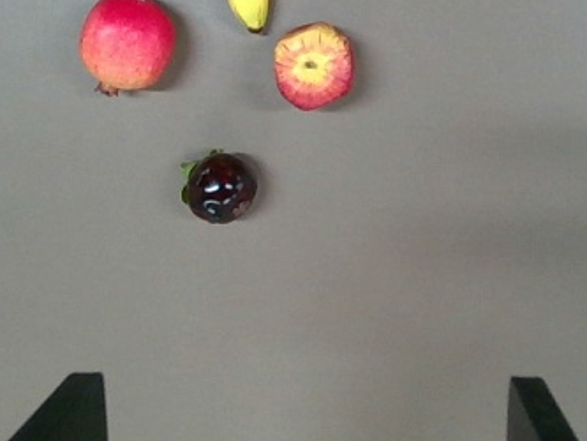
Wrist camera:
Q1. Say how far the tool tip is from the apple.
A1. about 40 cm

